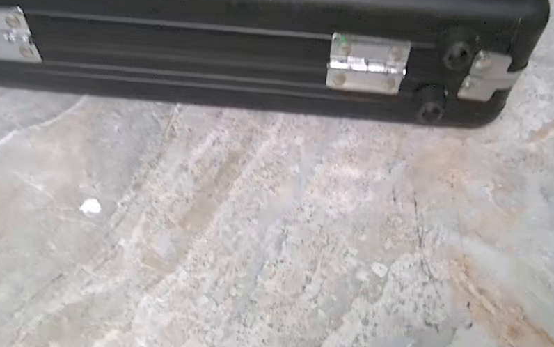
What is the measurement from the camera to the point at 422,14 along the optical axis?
0.199m

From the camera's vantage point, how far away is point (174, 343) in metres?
0.162

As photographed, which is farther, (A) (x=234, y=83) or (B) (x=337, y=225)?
(A) (x=234, y=83)

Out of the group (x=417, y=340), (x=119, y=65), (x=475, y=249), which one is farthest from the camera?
(x=119, y=65)

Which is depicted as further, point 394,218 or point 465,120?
point 465,120

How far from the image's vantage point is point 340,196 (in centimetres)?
21.1

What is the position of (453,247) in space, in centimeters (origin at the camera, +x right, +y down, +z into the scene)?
(7.4, 3.0, 19.6)

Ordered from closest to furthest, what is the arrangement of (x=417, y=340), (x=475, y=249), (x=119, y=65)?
(x=417, y=340)
(x=475, y=249)
(x=119, y=65)

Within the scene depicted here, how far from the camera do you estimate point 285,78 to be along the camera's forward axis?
0.724ft

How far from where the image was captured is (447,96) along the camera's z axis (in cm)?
22.3

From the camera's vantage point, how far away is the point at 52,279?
176 millimetres

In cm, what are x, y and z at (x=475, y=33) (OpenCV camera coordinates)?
(8.0, -5.1, 20.1)

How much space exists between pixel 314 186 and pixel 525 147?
11.0 centimetres

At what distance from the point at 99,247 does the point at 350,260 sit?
0.334 feet

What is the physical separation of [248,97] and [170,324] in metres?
0.109

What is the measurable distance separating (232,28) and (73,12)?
0.224 feet

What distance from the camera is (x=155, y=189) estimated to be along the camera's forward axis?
207mm

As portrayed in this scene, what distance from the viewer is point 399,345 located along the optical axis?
0.546ft

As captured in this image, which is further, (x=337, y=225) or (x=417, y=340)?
(x=337, y=225)

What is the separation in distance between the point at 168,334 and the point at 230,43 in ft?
0.385

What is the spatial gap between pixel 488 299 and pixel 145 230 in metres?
0.141

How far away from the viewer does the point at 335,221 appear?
201 millimetres

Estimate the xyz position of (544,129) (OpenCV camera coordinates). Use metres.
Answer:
(0.136, -0.019, 0.247)
